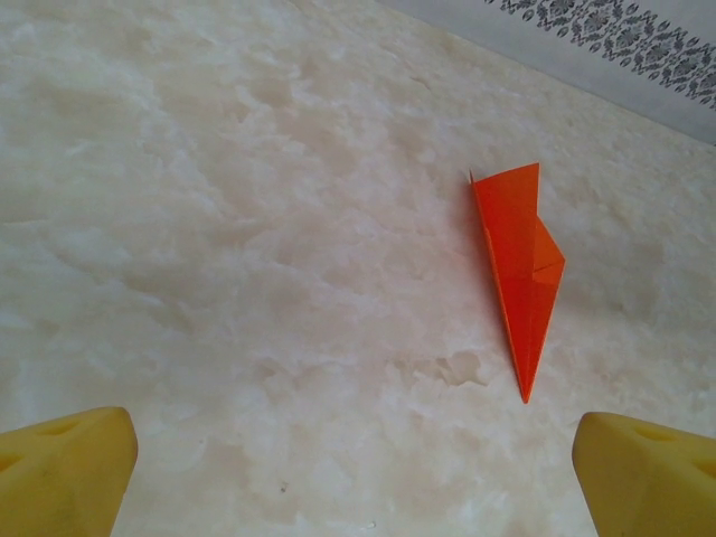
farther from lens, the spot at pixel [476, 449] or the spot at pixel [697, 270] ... the spot at pixel [697, 270]
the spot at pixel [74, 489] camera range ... 7.6cm
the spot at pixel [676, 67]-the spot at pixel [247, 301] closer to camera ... the spot at pixel [247, 301]
